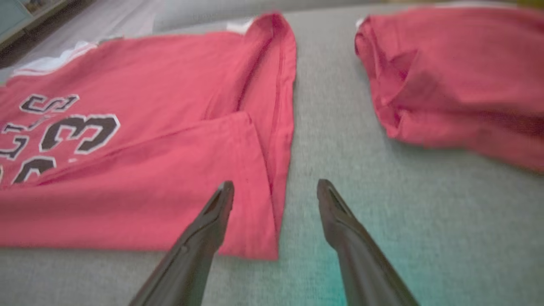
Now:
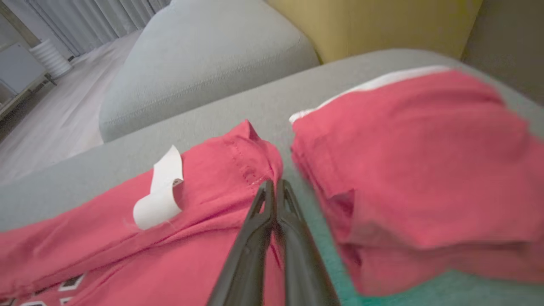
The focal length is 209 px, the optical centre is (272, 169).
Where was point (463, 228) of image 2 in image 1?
[504, 95]
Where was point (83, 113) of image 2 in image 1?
[130, 26]
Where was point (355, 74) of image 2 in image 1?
hidden
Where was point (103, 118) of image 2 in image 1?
[161, 15]
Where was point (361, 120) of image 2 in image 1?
[434, 15]
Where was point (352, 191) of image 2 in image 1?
[414, 51]
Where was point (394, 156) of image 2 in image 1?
[457, 43]
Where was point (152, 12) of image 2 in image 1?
out of view
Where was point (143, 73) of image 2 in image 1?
out of view
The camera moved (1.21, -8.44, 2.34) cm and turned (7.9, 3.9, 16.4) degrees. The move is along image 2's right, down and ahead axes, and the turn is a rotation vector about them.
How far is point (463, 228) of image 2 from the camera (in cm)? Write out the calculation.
In image 1: (504, 95)
Lens distortion: too large to triangulate
Depth ≈ 9.6 cm
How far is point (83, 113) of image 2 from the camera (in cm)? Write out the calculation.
In image 1: (130, 26)
Lens distortion: too large to triangulate
Depth ≈ 143.4 cm
